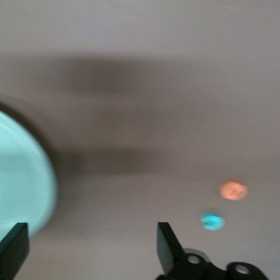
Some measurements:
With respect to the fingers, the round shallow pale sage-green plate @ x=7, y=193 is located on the left.
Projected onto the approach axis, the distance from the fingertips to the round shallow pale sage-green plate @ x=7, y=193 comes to 0.11 m.
